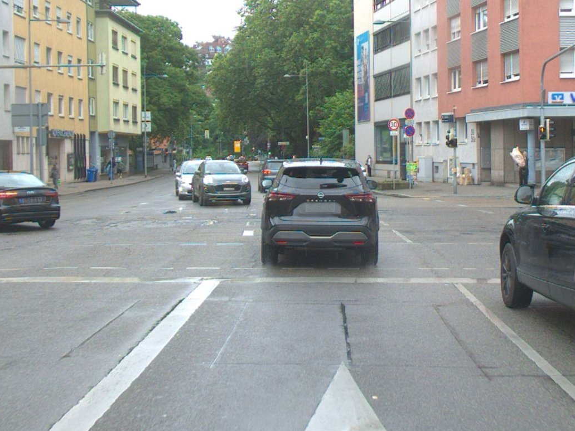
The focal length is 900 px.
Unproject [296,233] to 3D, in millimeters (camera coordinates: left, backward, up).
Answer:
(-132, -12938, -241)

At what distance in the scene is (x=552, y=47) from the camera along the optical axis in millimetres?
40580

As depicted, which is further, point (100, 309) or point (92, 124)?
point (92, 124)

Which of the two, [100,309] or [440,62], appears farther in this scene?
[440,62]

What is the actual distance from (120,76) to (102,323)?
234ft

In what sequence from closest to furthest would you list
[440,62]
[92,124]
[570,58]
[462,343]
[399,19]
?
[462,343] < [570,58] < [440,62] < [399,19] < [92,124]

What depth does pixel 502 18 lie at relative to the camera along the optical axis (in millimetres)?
43045

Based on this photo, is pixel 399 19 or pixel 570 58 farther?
pixel 399 19

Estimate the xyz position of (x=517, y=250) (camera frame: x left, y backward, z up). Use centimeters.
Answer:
(-252, -978, -37)

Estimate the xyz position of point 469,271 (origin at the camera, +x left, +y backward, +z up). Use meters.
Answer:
(-2.70, -13.24, -0.79)

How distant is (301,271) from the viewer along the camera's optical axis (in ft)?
44.1

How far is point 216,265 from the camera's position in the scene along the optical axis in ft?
46.4

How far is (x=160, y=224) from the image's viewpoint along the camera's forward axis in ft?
77.3

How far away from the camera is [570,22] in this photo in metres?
40.5

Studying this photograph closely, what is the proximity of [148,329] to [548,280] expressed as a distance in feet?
12.5

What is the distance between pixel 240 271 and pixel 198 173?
64.7ft

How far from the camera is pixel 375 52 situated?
68.8m

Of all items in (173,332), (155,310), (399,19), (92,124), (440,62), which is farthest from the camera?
(92,124)

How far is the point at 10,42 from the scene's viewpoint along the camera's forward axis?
53.4 metres

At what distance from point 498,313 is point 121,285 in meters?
4.89

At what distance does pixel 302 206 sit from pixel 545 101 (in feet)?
100

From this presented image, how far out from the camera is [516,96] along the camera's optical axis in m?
41.5

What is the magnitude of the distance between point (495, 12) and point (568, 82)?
5.43 metres
